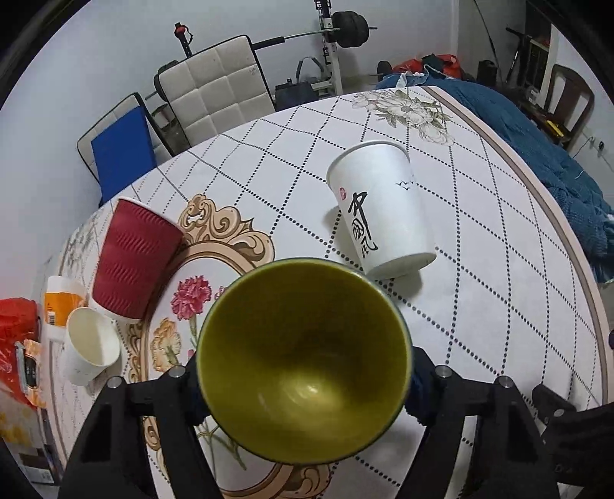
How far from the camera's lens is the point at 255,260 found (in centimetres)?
20.9

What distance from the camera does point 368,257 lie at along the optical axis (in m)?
0.148

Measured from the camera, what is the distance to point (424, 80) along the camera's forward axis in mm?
926

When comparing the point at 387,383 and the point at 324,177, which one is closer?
the point at 387,383

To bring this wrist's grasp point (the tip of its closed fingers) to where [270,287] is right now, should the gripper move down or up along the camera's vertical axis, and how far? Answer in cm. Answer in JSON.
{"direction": "up", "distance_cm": 2.4}

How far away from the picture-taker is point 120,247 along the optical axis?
16.4 centimetres

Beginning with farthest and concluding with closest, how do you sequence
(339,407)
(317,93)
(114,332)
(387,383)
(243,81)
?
(317,93), (243,81), (114,332), (339,407), (387,383)

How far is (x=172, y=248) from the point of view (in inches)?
8.08

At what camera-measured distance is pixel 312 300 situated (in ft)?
0.328

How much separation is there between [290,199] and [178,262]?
0.137 m

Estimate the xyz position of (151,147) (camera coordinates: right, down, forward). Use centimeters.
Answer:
(-60.6, -43.5, 68.2)

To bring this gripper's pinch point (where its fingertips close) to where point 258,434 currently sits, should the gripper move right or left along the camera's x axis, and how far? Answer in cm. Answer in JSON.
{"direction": "left", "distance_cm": 1.8}

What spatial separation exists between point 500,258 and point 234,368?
227 mm

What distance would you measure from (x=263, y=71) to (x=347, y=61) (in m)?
0.760

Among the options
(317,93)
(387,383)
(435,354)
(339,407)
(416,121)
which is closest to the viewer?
(387,383)

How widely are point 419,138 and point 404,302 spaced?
21.6cm

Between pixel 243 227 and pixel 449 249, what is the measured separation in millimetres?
195

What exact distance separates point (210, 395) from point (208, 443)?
0.452 ft

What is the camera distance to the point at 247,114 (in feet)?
2.699

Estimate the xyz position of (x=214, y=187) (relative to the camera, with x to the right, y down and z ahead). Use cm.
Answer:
(-11.6, -9.0, 26.5)

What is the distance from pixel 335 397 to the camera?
0.346ft

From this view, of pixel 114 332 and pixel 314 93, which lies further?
pixel 314 93

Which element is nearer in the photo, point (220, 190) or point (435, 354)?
point (435, 354)

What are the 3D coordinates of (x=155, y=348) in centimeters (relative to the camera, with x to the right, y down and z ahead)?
(-15.1, 8.6, 18.5)

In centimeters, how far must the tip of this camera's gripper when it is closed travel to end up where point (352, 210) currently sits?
8.1

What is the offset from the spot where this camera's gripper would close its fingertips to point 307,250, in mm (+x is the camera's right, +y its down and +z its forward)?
(0, -44, 73)

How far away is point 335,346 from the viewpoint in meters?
0.119
